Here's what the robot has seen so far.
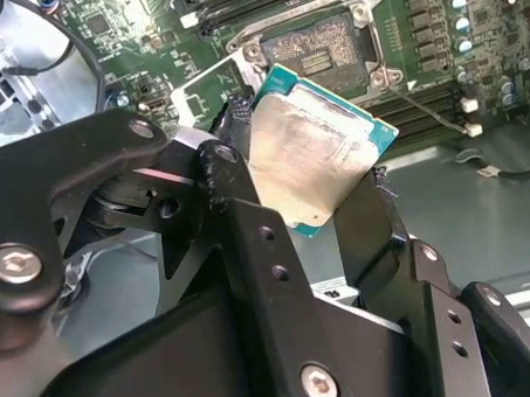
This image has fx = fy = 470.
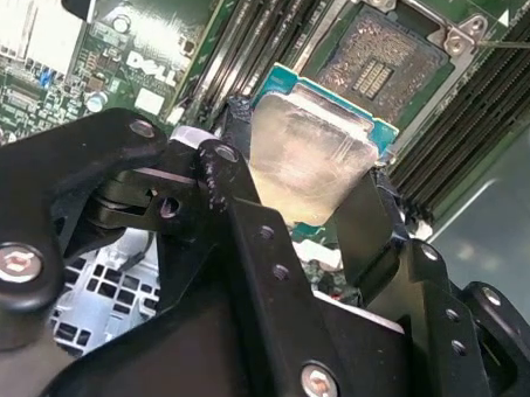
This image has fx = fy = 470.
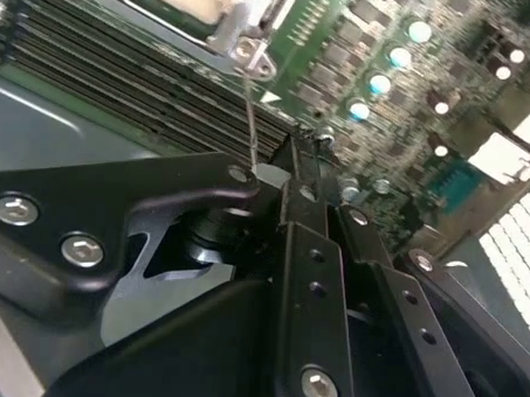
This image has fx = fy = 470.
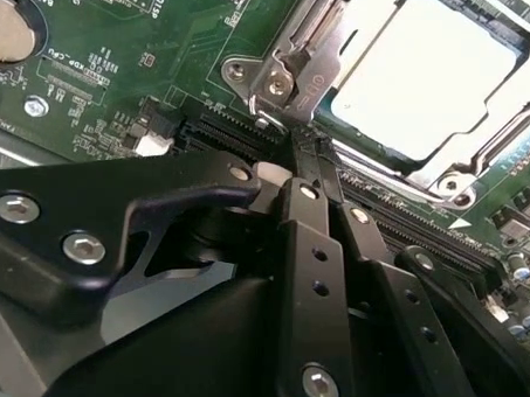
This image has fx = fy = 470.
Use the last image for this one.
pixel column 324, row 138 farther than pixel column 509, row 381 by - 6.1 cm.
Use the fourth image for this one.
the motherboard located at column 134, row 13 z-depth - 13.5 cm.
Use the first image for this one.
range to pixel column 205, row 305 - 7.4 cm.
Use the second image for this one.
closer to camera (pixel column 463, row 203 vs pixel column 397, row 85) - Pixel column 397, row 85.
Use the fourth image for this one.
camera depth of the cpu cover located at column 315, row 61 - 13.3 cm.
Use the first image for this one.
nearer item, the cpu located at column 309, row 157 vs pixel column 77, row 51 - The cpu located at column 309, row 157.
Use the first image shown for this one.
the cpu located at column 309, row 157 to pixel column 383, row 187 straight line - 2.5 cm.
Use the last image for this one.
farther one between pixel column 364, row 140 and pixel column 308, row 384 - Pixel column 364, row 140.
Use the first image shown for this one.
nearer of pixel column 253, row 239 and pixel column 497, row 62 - Pixel column 253, row 239.
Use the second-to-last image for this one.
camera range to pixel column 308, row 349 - 6.8 cm.
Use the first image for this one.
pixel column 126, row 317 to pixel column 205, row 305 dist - 27.0 cm.
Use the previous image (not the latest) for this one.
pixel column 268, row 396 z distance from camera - 6.2 cm.
